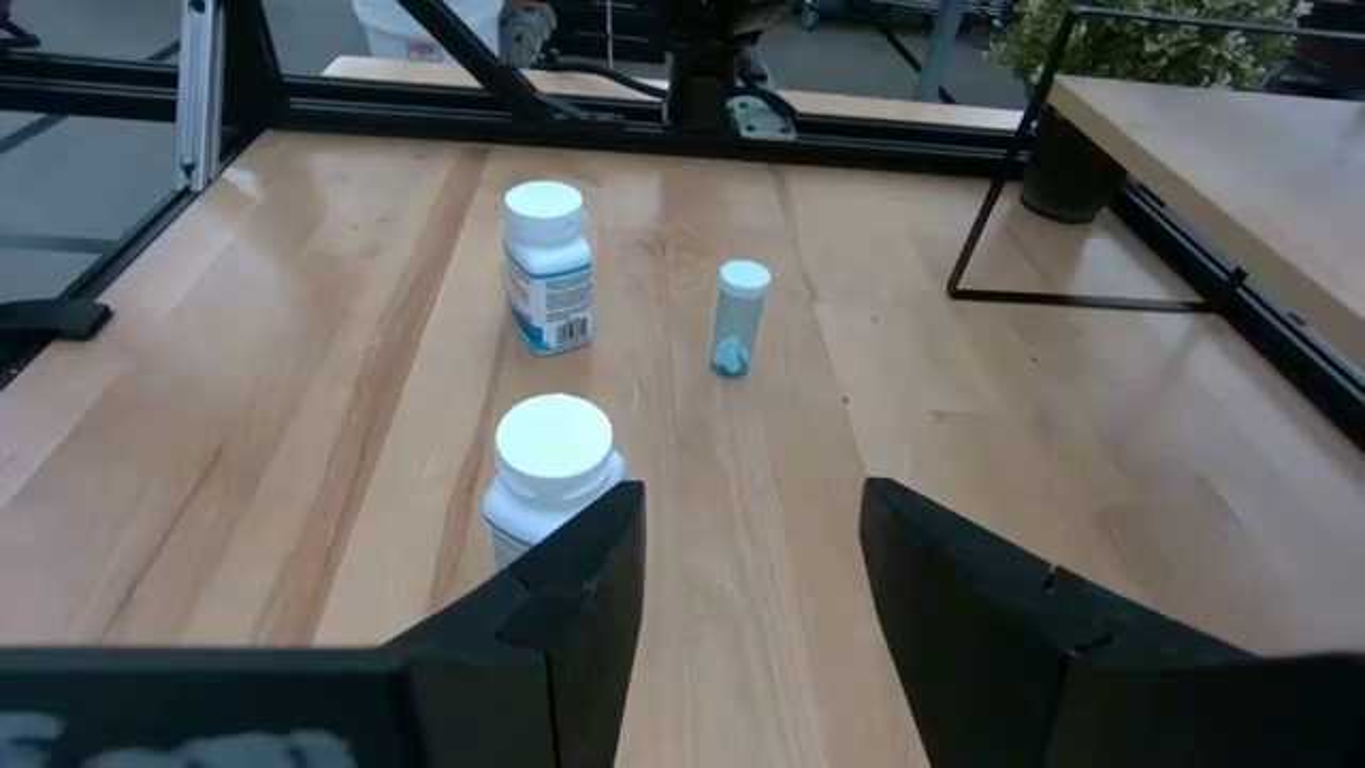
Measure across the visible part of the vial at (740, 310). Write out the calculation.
Physical span ≈ 6.6 cm
Edge pixels: (734, 377), (745, 260)
Span in the image = √((745 - 734)² + (377 - 260)²) = 118 px
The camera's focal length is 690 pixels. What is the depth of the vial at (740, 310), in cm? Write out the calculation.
Distance = focal length × physical span / span in the image = 690 × 6.6 / 118 = 38.6 cm
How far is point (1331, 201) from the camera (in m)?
0.279
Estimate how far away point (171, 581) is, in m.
0.267
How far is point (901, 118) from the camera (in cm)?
68.5
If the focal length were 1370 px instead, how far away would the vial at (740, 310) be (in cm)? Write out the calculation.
Distance = focal length × physical span / span in the image = 1370 × 6.6 / 118 = 76.6 cm
